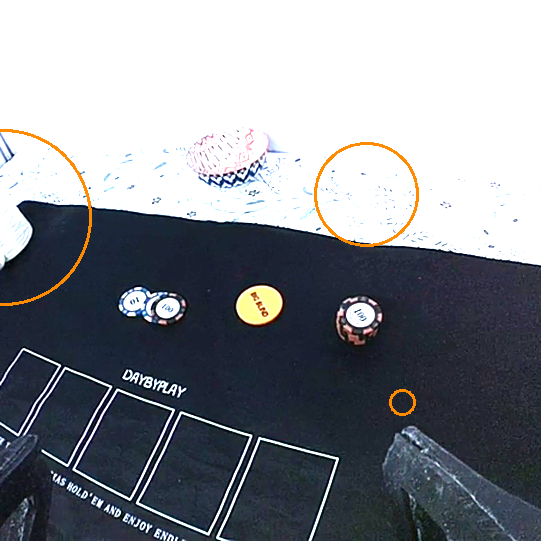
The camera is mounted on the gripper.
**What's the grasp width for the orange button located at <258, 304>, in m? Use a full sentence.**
The span of the orange button located at <258, 304> from edge to edge is 0.047 meters.

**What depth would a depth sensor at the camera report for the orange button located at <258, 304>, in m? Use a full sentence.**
Seen from the camera, the orange button located at <258, 304> lies at a depth of 0.420 meters.

